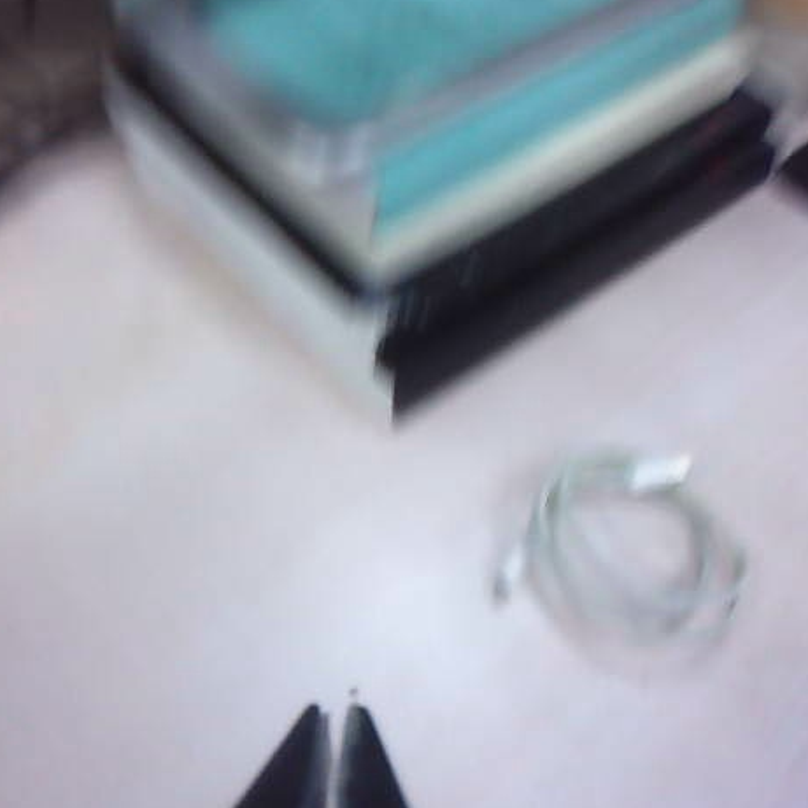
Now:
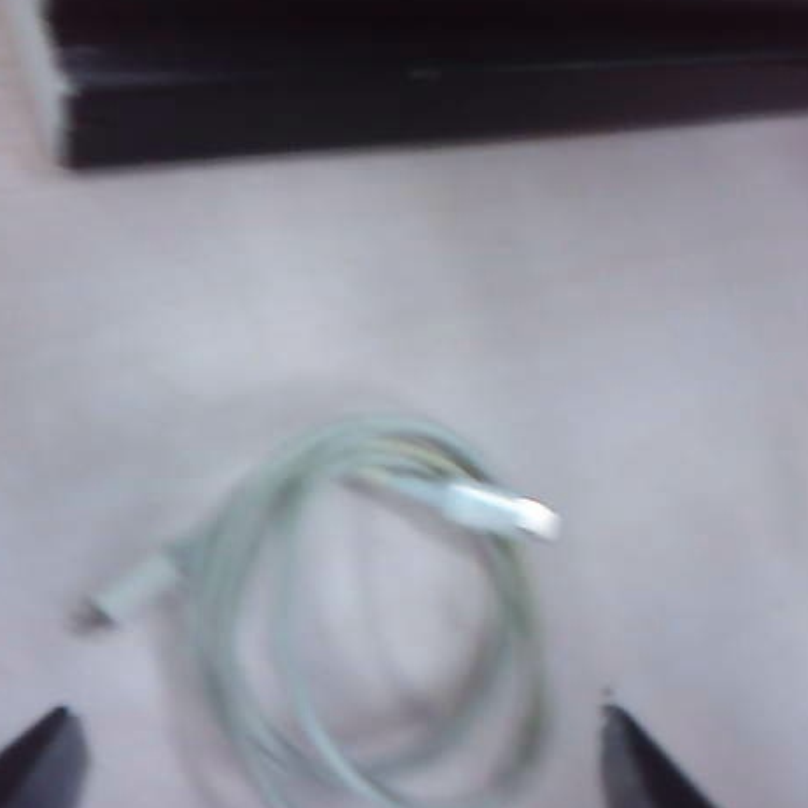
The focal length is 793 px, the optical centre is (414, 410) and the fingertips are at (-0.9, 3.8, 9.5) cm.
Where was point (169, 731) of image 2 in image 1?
[558, 638]
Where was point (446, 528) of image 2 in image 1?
[638, 493]
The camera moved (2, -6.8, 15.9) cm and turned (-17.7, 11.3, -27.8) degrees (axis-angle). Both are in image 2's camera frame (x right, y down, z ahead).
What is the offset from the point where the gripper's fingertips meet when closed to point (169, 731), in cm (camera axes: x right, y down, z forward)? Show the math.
Match in image 1: (558, 638)
Lens distortion: small
Without the rotation = (558, 638) rotated by (17.7, -11.3, 27.8) degrees = (343, 397)
Parallax in y = 397 - 731 = -334 px
Pixels from centre = 397 - 410 = -13 px
Depth = (focal length * move down - pixels from centre * move ahead) / parallax = (793 * (-6.8) - (-13) * 15.9) / (-334) = (-5392.4 - (-206.7)) / (-334) = -5185.7 / (-334) = 15.5 cm
Right of the camera = (x - centre x) * depth / focal length = (169 - 414) * 15.5 / 793 = -4.8 cm
Down from the camera = (y - centre y) * depth / focal length = (731 - 410) * 15.5 / 793 = 6.3 cm
Offset = (right, down, depth) - fingertips = (-4.8, 6.3, 15.5) - (-0.9, 3.8, 9.5) = (-3.9, 2.5, 6.0) cm
Is that point where the fingertips would close? no
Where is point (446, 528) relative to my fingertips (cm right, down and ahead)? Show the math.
Match in image 1: (638, 493)
Lens distortion: small
Without the rotation = (638, 493) rotated by (17.7, -11.3, 27.8) degrees = (477, 312)
Parallax in y = 312 - 528 = -216 px
Pixels from centre = 312 - 410 = -98 px
Depth = (focal length * move down - pixels from centre * move ahead) / parallax = (793 * (-6.8) - (-98) * 15.9) / (-216) = (-5392.4 - (-1558.2)) / (-216) = -3834.2 / (-216) = 17.8 cm
Right of the camera = (x - centre x) * depth / focal length = (446 - 414) * 17.8 / 793 = 0.7 cm
Down from the camera = (y - centre y) * depth / focal length = (528 - 410) * 17.8 / 793 = 2.6 cm
Offset = (right, down, depth) - fingertips = (0.7, 2.6, 17.8) - (-0.9, 3.8, 9.5) = (1.6, -1.2, 8.3) cm
Is that point where the fingertips would close? no
